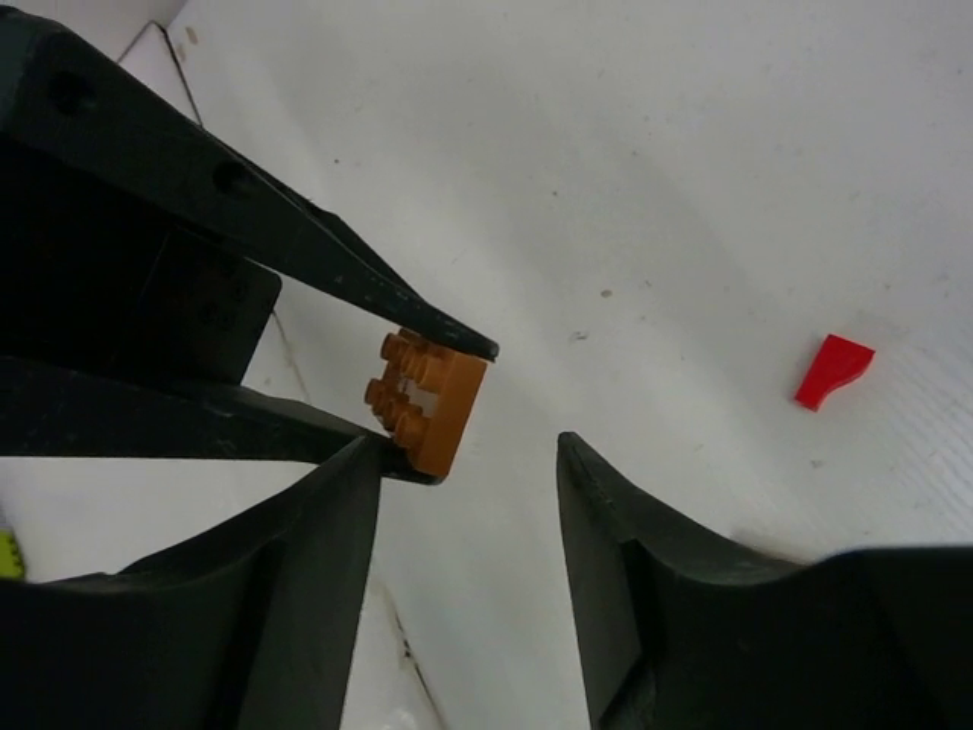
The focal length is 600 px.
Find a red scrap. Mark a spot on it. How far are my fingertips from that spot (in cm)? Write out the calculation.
Where the fingertips would meet: at (468, 447), depth ≈ 14.9 cm
Red scrap: at (843, 361), depth ≈ 24.8 cm
Ahead = object depth − fingertip depth = 24.8 − 14.9 = 9.9 cm
Right of the fingertips ≈ 15.2 cm
Down from the fingertips ≈ -2.3 cm
Straight-line distance = √(ahead² + right² + down²) = √(9.9² + 15.2² + (-2.3)²) = 18.3 cm
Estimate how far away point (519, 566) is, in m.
0.32
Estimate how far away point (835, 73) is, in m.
0.28
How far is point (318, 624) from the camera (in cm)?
9.3
